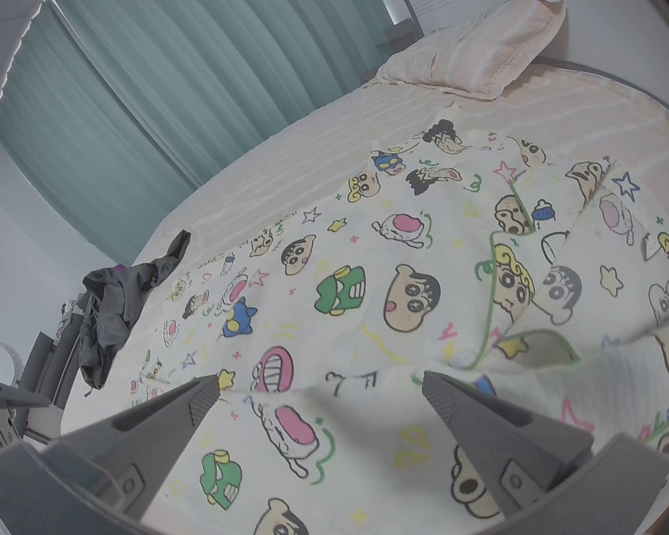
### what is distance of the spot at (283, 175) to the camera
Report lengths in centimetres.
45.0

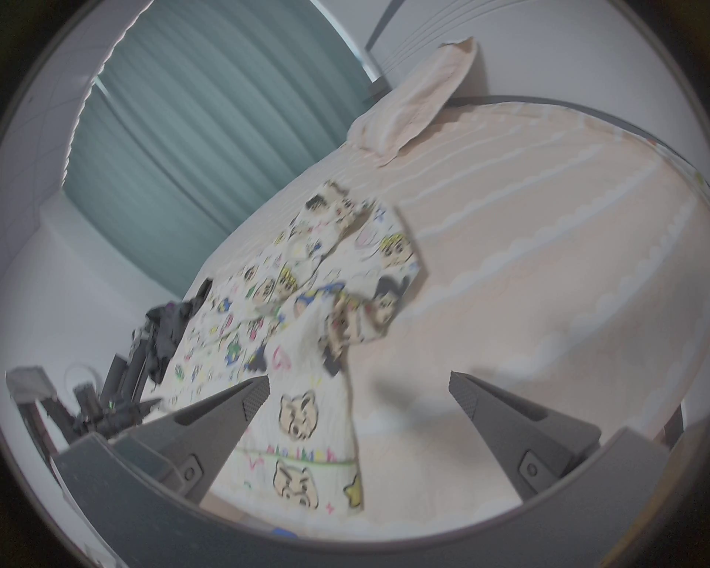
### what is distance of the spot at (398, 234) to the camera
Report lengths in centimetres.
18.8

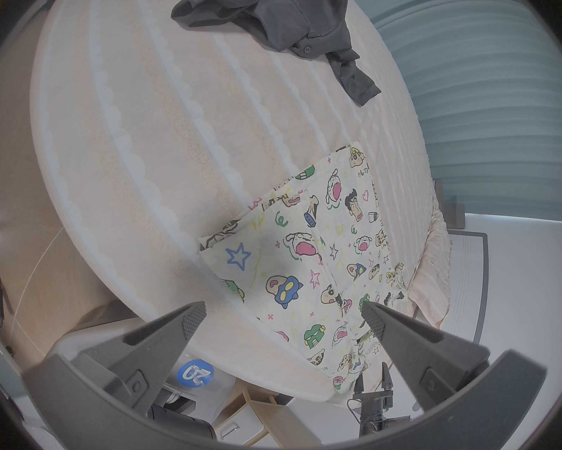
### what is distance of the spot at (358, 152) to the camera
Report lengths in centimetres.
28.1

